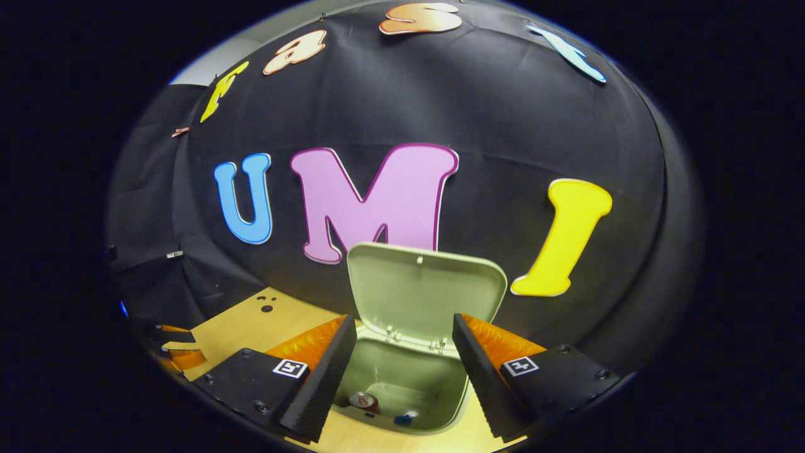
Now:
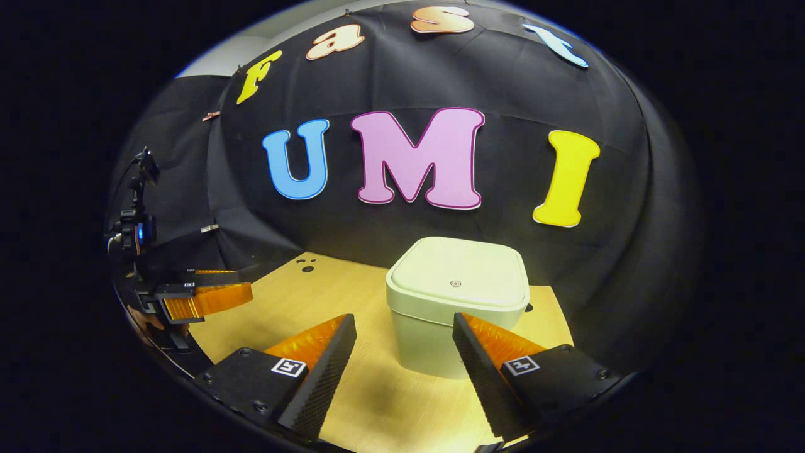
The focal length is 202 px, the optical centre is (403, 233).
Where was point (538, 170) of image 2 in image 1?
[527, 236]
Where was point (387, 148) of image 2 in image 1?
[330, 199]
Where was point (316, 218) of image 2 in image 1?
[269, 263]
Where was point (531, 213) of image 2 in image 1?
[510, 285]
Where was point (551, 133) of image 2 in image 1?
[552, 184]
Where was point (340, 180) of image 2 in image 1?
[290, 227]
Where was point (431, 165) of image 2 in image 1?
[383, 227]
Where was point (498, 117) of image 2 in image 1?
[479, 159]
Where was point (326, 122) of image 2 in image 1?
[267, 158]
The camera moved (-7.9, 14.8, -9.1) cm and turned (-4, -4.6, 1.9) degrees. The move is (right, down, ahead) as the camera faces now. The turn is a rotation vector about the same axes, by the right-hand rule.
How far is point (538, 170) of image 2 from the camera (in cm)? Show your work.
Match in image 1: (527, 236)
Lens distortion: too large to triangulate
Depth ≈ 38.7 cm
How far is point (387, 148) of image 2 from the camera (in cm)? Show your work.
Match in image 1: (330, 199)
Lens distortion: too large to triangulate
Depth ≈ 48.4 cm
